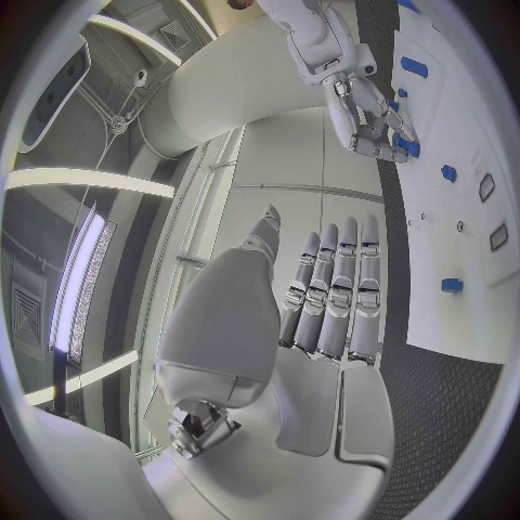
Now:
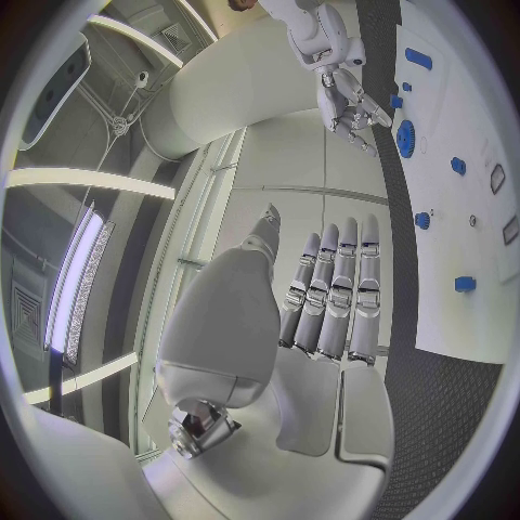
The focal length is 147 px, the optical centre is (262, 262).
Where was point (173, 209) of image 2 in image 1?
[172, 207]
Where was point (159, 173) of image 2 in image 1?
[158, 172]
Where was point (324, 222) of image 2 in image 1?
[322, 221]
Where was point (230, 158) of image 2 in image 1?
[228, 156]
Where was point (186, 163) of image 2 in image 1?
[185, 161]
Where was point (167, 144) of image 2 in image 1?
[166, 142]
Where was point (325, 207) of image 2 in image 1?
[323, 206]
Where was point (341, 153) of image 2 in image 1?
[340, 152]
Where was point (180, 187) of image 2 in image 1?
[179, 186]
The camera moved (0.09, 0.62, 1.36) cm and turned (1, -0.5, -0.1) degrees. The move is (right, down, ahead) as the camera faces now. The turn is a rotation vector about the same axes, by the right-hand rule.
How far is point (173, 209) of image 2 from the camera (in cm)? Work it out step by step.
In image 1: (172, 207)
Lens distortion: too large to triangulate
Estimated depth: about 158.6 cm
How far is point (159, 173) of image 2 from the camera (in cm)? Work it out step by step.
In image 1: (158, 172)
Lens distortion: too large to triangulate
Estimated depth: about 170.8 cm
